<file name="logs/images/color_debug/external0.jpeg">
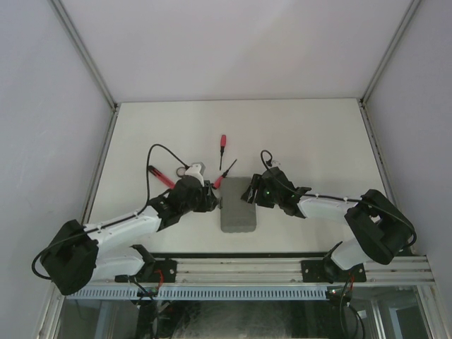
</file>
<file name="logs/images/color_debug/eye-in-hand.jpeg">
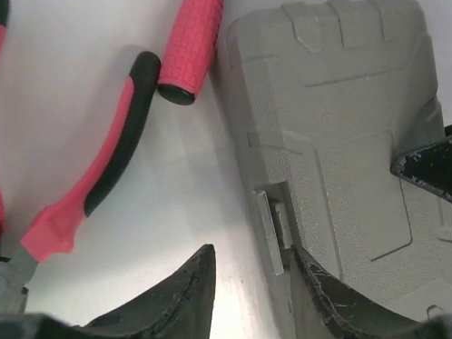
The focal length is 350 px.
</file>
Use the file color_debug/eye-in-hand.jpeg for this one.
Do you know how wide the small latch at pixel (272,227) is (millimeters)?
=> 13 mm
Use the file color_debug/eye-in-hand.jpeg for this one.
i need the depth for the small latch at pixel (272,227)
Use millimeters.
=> 181 mm
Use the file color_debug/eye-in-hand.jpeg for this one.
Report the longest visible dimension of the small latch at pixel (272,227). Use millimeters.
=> 38 mm
